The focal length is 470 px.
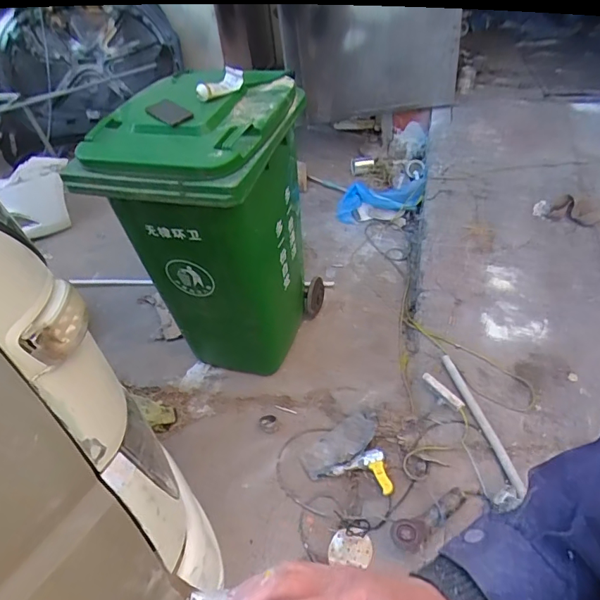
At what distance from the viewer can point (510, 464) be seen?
151.2 centimetres

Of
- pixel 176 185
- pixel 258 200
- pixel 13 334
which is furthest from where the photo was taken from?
pixel 258 200

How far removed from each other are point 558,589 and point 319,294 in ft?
5.86

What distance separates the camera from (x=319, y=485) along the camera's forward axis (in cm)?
158.5

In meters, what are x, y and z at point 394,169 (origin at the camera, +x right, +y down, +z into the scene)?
(0.559, -0.777, 2.798)

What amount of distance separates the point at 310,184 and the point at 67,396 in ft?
7.92

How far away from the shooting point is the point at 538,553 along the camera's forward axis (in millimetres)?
301

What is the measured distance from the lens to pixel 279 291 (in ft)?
5.87

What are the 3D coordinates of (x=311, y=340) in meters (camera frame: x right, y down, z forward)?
(0.050, 0.176, 2.041)

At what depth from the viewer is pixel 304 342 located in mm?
2036

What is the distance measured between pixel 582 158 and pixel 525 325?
0.88 metres

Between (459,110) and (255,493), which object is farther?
(459,110)

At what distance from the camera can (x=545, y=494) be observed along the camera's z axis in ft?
1.05

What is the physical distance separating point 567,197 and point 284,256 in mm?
1316

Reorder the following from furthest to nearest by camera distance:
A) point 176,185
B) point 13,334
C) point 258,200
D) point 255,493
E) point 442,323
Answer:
point 442,323, point 255,493, point 258,200, point 176,185, point 13,334

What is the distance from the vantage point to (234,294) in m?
1.65

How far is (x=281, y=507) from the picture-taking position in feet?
5.17

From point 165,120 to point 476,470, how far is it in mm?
1444

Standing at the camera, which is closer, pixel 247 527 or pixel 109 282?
pixel 247 527

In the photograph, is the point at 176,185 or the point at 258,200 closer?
the point at 176,185

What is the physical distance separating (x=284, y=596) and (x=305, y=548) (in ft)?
4.37

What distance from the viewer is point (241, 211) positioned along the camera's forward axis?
141.4 centimetres

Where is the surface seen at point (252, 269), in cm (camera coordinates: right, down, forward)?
(-16.4, -10.6, 162.6)
